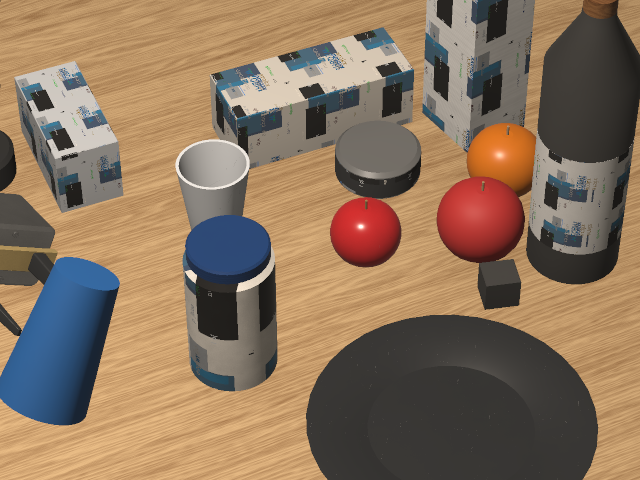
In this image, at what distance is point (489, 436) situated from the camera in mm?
1827

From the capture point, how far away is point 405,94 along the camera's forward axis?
2099 millimetres

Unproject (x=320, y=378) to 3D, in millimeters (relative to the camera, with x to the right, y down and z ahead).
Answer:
(0, 124, 1862)

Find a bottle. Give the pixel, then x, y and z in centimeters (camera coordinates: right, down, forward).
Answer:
(584, 147), at (23.4, -8.2, 184.4)

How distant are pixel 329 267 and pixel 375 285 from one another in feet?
0.163

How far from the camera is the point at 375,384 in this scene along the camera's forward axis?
6.125 ft

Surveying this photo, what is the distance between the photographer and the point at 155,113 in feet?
7.026

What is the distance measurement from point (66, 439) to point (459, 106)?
53.2 cm

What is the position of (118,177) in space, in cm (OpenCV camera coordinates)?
(-19.7, -6.1, 203.4)

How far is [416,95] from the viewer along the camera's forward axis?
2.161m

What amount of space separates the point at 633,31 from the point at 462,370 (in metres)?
0.533

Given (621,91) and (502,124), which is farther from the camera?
(502,124)

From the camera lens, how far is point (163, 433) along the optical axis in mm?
1836

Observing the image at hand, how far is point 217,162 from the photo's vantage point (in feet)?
6.577

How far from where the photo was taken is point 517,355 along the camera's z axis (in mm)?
1885

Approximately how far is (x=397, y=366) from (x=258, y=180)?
28.7 cm

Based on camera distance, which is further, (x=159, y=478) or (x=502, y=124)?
(x=502, y=124)

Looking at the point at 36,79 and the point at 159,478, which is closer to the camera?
the point at 159,478
